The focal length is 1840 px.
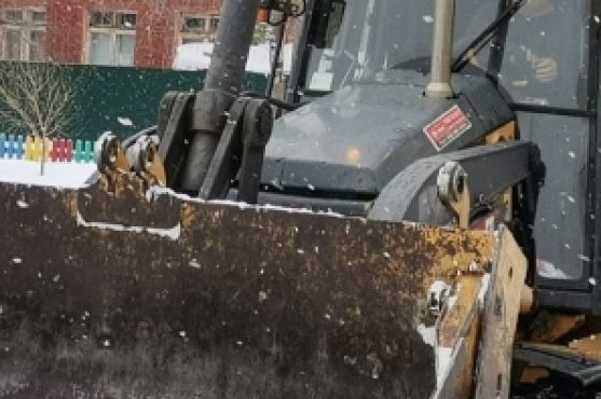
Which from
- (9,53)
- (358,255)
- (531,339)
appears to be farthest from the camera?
(9,53)

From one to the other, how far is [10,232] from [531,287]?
171 centimetres

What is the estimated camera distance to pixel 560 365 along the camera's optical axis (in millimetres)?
5640

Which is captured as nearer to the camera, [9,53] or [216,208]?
[216,208]

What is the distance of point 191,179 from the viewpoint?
605cm

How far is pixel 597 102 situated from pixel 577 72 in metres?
0.12

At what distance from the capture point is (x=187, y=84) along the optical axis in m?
29.8

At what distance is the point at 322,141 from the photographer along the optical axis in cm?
608

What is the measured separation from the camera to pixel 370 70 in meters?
6.61

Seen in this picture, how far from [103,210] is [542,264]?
63.0 inches

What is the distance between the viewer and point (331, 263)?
5.36 m

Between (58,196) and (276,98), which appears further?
(276,98)

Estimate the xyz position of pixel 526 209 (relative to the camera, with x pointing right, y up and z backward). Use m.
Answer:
(0.77, -0.04, -6.29)

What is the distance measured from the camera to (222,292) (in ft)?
18.2

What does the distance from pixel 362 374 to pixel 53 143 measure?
22.6m

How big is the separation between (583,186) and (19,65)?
25517mm

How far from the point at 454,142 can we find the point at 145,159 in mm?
1019

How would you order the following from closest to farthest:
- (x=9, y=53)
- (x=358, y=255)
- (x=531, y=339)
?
(x=358, y=255) < (x=531, y=339) < (x=9, y=53)

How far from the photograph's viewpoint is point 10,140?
28.0 meters

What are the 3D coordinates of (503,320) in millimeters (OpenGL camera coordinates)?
(565, -339, -5152)

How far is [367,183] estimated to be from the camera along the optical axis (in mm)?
5862

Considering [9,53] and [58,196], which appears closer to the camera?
[58,196]

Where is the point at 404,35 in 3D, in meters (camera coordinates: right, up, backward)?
(0.37, 0.58, -6.57)
